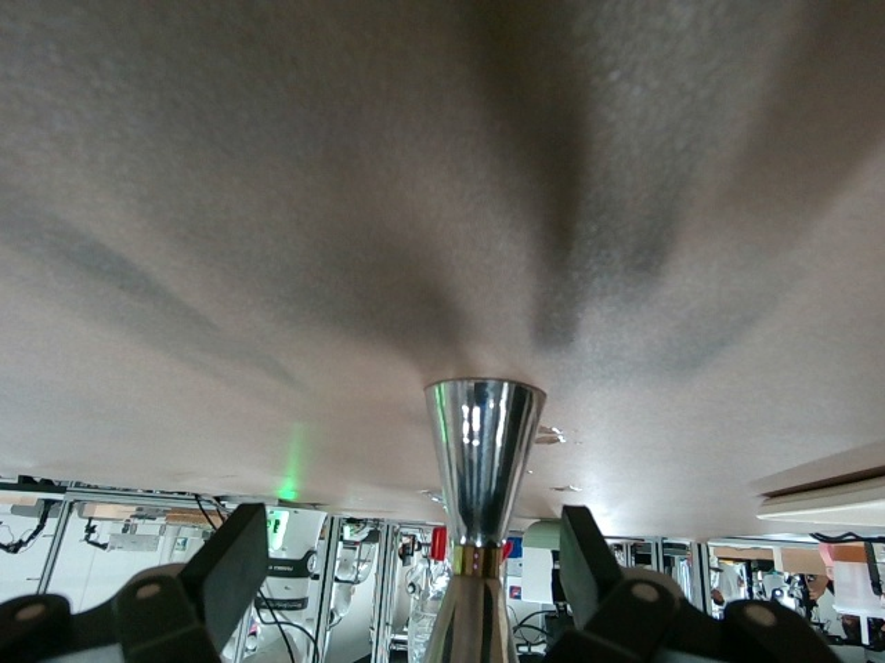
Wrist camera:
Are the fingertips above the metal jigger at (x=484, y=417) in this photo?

No

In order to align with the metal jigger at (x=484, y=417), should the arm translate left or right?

Right

